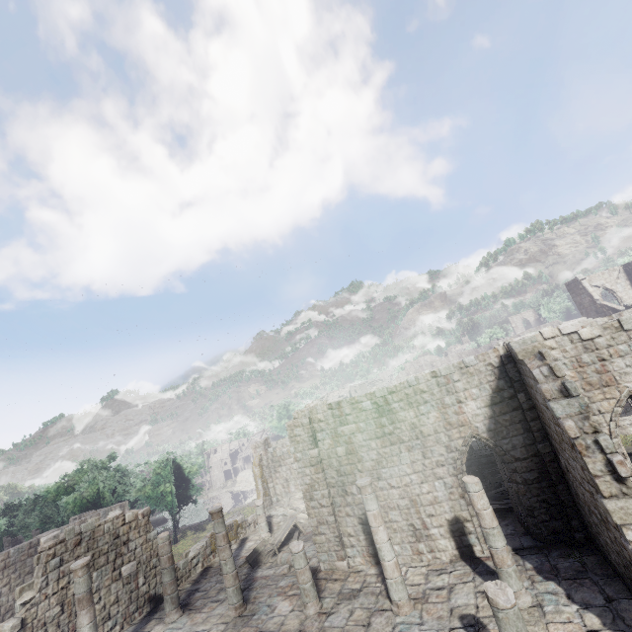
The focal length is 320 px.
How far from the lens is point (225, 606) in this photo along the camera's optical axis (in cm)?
1356

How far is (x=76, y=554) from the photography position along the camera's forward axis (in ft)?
45.0

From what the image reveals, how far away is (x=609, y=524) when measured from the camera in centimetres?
744

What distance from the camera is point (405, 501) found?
43.5 feet

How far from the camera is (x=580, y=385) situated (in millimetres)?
11367

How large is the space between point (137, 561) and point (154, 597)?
2.05m

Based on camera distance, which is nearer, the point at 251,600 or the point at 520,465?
the point at 520,465

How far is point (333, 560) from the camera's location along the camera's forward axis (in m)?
13.9

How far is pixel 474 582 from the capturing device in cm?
1052

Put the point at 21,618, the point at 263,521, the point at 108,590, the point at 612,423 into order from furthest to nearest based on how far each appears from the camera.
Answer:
1. the point at 263,521
2. the point at 108,590
3. the point at 21,618
4. the point at 612,423

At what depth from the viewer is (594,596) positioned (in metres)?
8.49

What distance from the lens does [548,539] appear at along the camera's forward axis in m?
11.1

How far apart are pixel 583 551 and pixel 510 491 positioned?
2.68m

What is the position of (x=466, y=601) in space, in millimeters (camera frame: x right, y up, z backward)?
(4643, -8814, -9742)

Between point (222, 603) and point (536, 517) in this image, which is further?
point (222, 603)

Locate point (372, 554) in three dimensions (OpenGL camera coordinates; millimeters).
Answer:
(2431, -10212, -13531)

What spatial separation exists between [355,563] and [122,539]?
37.1 ft

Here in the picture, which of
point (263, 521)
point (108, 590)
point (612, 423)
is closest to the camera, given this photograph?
point (612, 423)

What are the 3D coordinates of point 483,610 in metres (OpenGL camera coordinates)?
(4.85, -8.55, -9.16)

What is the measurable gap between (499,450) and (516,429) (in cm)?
107

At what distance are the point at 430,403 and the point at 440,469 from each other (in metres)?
2.62

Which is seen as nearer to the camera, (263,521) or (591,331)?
(591,331)

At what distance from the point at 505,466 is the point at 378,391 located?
5.47 metres
